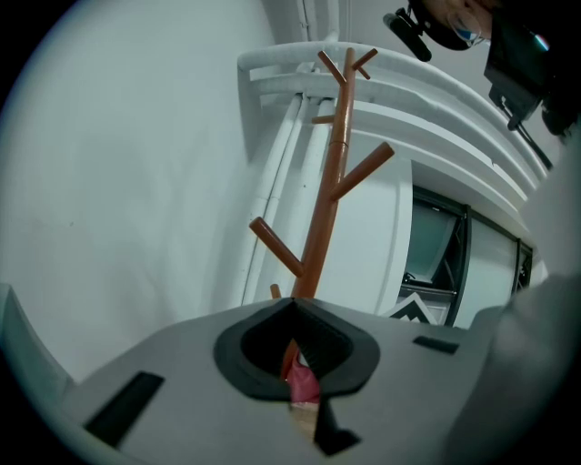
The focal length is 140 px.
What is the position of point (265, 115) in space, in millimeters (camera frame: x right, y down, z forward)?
(-188, -907, 860)

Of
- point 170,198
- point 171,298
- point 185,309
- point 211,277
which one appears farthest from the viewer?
point 211,277

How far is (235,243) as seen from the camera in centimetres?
79.1

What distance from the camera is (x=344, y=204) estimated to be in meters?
0.723

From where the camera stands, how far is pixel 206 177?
0.578 m

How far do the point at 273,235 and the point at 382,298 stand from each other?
2.511 ft

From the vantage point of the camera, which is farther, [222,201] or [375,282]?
[222,201]

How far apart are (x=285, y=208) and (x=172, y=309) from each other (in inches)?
29.56

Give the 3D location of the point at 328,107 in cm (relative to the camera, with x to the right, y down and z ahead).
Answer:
(21.6, -70.5, 60.3)

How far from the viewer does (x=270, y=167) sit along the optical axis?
0.607 meters

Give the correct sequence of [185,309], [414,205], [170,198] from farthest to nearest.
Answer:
[414,205]
[185,309]
[170,198]

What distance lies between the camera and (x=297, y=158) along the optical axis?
0.716 m

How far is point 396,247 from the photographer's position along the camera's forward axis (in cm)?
62.7

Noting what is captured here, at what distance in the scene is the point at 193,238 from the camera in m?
0.582

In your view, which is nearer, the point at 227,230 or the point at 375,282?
the point at 375,282

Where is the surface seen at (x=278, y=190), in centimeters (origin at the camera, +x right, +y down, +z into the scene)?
(-5.2, -18.6, 59.1)

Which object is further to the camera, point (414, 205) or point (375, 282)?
point (414, 205)

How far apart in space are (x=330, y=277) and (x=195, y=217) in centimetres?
73.4

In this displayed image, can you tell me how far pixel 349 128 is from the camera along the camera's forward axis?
18.8 cm

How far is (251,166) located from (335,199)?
33.81 inches

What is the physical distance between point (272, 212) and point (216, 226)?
1.234ft

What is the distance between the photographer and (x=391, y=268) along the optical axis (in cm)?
61.9

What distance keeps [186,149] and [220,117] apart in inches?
10.35
